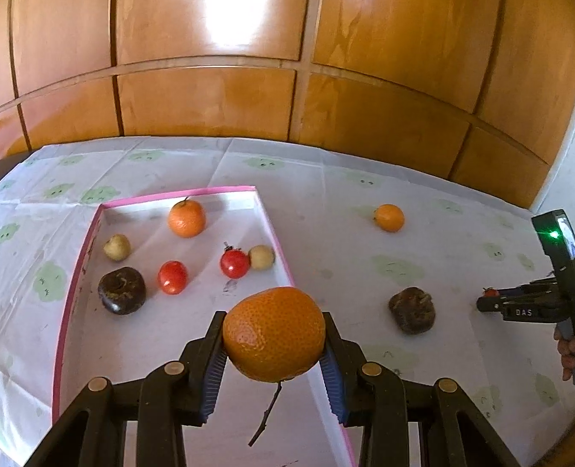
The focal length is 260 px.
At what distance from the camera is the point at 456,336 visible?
0.219m

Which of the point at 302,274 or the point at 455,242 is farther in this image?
the point at 455,242

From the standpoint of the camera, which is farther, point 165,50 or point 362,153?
point 362,153

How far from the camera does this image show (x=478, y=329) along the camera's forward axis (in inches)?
8.97

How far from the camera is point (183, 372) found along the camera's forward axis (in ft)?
0.221

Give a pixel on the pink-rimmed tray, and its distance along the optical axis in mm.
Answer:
(73,293), 161 mm

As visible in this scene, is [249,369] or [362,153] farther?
[362,153]

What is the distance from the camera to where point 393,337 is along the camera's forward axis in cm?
21.2

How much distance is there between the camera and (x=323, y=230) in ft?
1.003

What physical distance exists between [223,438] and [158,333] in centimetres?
9.5

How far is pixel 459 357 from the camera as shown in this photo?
20.0cm

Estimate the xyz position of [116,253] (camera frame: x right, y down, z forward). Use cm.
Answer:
(-16.0, 1.7, 20.8)

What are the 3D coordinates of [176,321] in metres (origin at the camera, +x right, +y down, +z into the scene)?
(-0.089, 0.070, 0.188)

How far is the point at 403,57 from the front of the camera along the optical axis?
370mm

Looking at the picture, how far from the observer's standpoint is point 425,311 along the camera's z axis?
21.1 cm

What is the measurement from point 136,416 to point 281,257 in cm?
17.5

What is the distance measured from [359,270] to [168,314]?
192 mm

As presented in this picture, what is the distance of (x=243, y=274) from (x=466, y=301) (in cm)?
26.5
